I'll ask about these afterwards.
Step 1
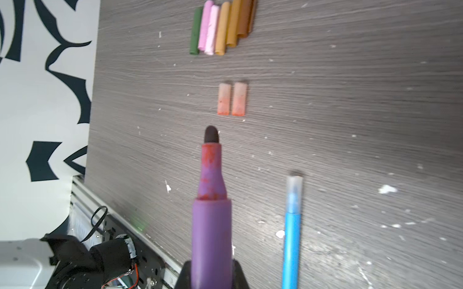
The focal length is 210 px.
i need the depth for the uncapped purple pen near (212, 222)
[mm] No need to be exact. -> approx. 70 mm
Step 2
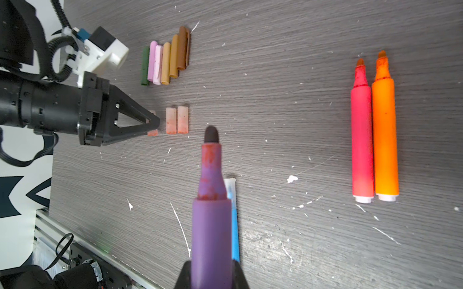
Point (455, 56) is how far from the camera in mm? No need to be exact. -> approx. 184 mm
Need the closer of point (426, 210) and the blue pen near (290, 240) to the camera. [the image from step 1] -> point (426, 210)
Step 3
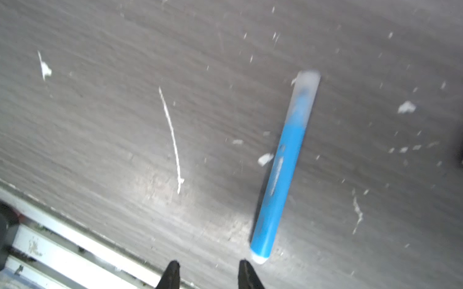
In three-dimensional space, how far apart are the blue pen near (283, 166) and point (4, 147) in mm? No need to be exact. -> approx. 232 mm
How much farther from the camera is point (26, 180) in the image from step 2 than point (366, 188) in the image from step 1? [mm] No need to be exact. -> 317 mm
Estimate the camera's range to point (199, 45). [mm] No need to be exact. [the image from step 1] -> approx. 299 mm
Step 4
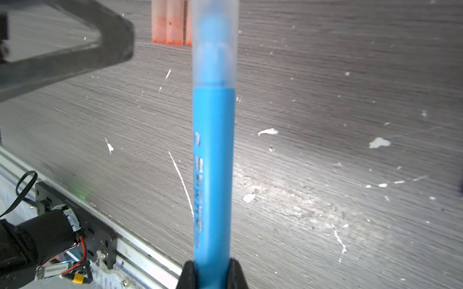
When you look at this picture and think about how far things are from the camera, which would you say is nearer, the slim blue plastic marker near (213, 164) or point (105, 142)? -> the slim blue plastic marker near (213, 164)
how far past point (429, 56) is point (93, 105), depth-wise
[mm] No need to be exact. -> approx. 128 mm
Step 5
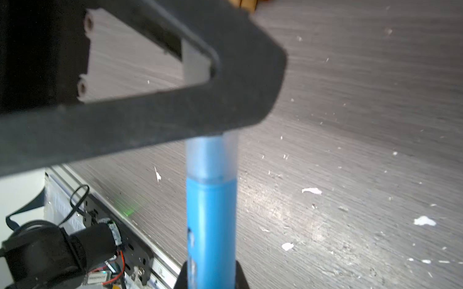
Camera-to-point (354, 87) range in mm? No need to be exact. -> approx. 176 mm
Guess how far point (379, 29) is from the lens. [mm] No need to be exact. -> approx. 166 mm
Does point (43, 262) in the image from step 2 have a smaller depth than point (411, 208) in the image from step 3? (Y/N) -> N
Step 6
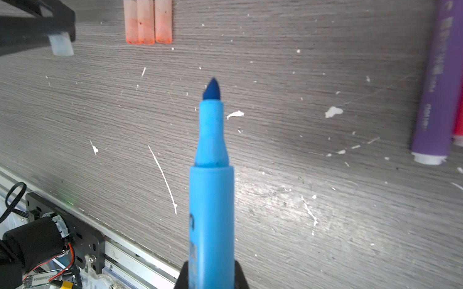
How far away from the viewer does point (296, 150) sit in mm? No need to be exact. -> approx. 172 mm
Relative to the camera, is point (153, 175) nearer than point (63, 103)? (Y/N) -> Y
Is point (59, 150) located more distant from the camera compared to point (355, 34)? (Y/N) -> Y
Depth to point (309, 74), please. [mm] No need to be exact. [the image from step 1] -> approx. 225 mm
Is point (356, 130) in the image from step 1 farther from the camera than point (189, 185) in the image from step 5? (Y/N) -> Y
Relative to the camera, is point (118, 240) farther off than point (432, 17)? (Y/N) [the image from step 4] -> Y
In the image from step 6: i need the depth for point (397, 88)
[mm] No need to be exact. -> approx. 144 mm
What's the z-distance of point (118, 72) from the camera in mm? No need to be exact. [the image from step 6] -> approx. 234 mm
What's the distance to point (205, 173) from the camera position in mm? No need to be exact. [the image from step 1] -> approx. 75 mm
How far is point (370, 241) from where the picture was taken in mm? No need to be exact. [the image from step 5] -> approx. 178 mm
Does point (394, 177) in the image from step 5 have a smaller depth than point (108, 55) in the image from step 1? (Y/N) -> Y
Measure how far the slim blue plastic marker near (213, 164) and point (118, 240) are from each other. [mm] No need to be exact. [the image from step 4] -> approx. 295 mm
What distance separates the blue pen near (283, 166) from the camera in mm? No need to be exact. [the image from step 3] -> approx. 146 mm
